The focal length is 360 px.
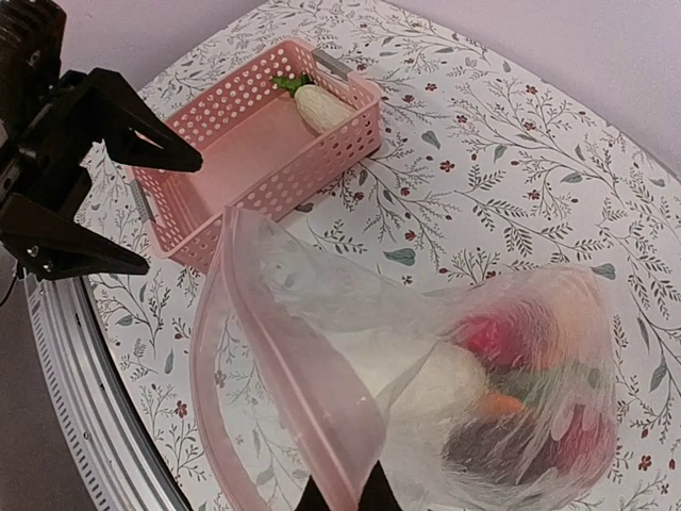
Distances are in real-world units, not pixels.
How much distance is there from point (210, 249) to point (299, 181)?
12.2 cm

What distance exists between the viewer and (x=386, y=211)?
0.398 m

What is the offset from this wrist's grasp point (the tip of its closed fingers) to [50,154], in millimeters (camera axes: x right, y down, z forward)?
(-151, -103, 46)

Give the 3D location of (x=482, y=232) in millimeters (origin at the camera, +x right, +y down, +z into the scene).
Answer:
(149, -22, 364)

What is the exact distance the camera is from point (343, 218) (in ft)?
1.331

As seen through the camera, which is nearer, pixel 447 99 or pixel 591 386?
pixel 591 386

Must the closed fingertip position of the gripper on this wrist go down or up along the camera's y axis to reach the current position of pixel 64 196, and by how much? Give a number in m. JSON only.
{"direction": "up", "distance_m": 0.086}

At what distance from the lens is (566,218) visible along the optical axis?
1.142 feet

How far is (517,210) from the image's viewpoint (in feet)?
1.197

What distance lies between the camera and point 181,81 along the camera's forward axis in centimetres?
60.9

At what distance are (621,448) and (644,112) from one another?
40.6 centimetres

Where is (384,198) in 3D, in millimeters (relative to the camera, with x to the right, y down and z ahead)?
(48, -62, 405)

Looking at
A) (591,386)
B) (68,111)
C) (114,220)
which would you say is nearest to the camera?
(68,111)

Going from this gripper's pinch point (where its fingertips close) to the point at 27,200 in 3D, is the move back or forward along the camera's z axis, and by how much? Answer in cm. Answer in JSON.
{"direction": "forward", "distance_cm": 2.7}

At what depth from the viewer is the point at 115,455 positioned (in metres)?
0.341

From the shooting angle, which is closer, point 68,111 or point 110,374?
point 68,111

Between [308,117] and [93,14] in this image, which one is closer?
[308,117]

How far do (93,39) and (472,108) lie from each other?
0.734 metres

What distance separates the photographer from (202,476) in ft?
1.043

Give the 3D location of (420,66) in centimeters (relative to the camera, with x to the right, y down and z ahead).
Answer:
(11.7, -27.8, 48.4)

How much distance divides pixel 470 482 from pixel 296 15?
2.595ft

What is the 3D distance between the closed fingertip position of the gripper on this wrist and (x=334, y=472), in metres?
0.025

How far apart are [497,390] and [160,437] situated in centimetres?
35.9

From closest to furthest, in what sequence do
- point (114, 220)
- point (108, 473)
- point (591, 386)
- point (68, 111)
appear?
point (68, 111) < point (591, 386) < point (108, 473) < point (114, 220)

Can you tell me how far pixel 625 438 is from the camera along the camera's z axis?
0.246 meters

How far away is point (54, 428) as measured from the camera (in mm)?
370

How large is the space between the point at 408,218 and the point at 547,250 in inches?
6.14
